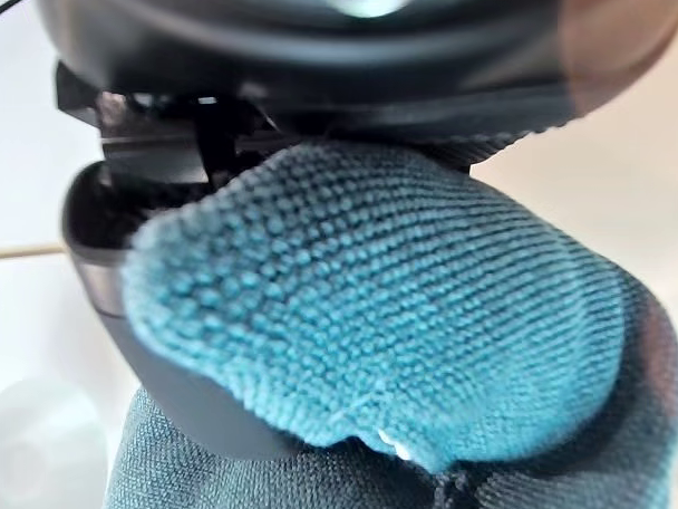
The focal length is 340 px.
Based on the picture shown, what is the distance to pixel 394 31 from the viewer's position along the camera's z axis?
0.04 meters

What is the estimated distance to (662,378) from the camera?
0.215 feet

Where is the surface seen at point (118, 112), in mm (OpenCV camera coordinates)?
(-36, -23, 56)

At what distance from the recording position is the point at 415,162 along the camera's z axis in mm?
62

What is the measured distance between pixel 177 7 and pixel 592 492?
106mm

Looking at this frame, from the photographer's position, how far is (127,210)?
0.198 ft

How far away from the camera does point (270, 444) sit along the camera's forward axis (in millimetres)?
65

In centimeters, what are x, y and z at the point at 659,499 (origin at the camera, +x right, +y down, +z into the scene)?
(6.2, 4.7, 5.9)

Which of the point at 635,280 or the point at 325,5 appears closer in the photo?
the point at 325,5

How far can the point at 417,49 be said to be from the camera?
45 millimetres

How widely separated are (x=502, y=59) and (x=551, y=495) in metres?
0.08

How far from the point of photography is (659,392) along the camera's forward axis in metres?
0.07

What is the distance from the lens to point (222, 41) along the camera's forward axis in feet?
0.15

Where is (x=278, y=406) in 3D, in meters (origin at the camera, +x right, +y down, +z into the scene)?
(-0.010, 0.024, 0.054)

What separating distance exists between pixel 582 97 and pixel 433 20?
0.092 feet

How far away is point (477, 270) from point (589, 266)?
0.089 feet

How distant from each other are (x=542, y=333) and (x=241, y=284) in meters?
0.05

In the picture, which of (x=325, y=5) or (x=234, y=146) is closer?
(x=325, y=5)

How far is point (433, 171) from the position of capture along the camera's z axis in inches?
2.49

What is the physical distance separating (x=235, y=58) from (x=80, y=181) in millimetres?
39

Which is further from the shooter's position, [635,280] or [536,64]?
[635,280]
